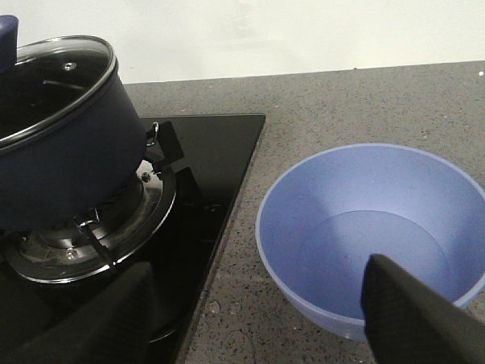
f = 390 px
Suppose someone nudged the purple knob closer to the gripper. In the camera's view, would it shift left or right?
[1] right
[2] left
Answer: [1] right
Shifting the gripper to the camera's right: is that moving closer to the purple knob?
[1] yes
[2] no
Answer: [2] no
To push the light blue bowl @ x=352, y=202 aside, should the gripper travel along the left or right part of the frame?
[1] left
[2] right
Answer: [2] right
